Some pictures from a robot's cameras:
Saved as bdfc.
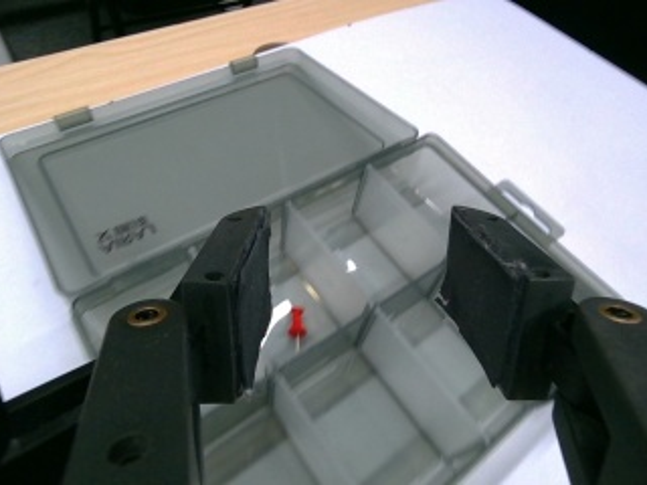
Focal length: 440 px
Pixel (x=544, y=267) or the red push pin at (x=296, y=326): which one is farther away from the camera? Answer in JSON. {"estimate": "red push pin at (x=296, y=326)"}
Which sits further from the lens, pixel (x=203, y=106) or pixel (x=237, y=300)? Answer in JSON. {"estimate": "pixel (x=203, y=106)"}
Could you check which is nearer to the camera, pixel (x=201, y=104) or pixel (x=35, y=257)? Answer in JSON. {"estimate": "pixel (x=35, y=257)"}
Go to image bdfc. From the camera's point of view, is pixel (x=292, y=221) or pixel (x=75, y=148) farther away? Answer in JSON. {"estimate": "pixel (x=75, y=148)"}
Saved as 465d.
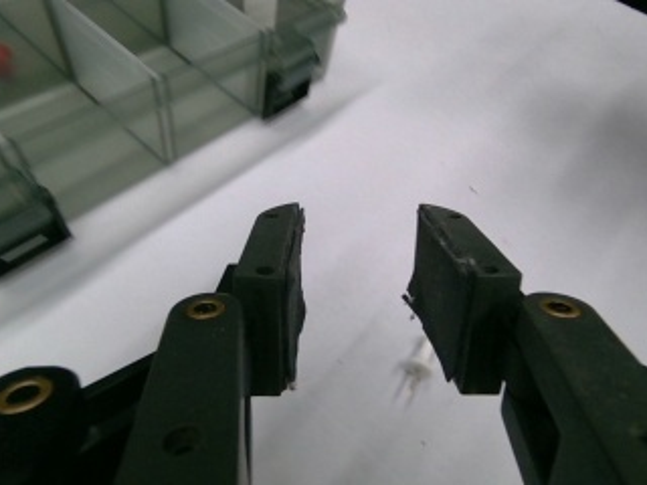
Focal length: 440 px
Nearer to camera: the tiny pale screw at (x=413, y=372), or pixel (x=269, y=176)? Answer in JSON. {"estimate": "tiny pale screw at (x=413, y=372)"}
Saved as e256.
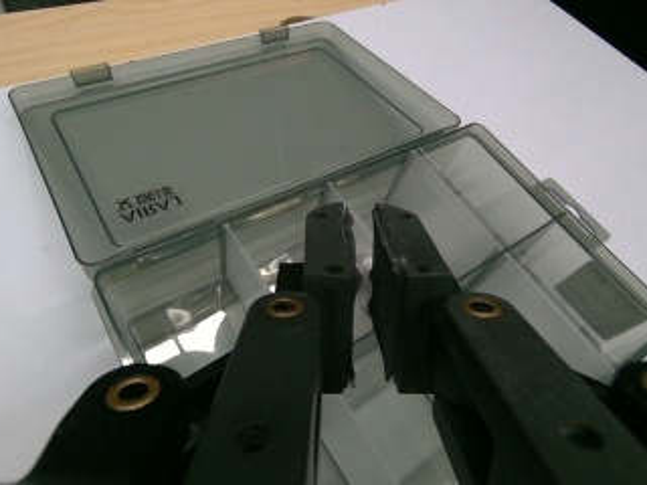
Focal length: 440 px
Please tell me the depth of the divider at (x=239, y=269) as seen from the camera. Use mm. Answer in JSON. {"estimate_mm": 172}
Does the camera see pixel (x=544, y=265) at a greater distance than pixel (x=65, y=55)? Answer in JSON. {"estimate": false}
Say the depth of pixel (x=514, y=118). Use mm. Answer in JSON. {"estimate_mm": 306}
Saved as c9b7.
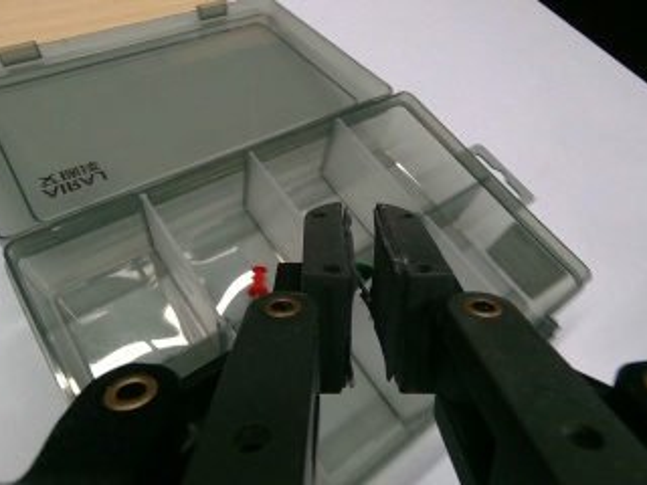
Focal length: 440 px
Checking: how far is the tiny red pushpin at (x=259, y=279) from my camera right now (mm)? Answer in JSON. {"estimate_mm": 197}
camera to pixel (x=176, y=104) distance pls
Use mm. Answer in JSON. {"estimate_mm": 242}
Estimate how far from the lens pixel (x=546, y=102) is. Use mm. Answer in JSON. {"estimate_mm": 326}
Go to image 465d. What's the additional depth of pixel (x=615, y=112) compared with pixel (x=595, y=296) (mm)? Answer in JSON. {"estimate_mm": 80}
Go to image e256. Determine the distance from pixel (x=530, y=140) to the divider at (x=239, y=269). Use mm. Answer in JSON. {"estimate_mm": 228}
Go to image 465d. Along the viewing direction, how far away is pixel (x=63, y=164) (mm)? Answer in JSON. {"estimate_mm": 133}
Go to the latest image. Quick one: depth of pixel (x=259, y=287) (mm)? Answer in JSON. {"estimate_mm": 196}
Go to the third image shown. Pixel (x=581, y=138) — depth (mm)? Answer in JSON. {"estimate_mm": 309}
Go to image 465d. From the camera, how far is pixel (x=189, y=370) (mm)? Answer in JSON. {"estimate_mm": 60}
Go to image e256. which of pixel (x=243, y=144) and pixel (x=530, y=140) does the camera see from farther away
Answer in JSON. {"estimate": "pixel (x=530, y=140)"}
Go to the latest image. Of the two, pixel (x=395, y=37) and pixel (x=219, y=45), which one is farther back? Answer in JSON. {"estimate": "pixel (x=395, y=37)"}
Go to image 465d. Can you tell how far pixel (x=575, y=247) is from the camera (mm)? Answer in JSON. {"estimate_mm": 190}
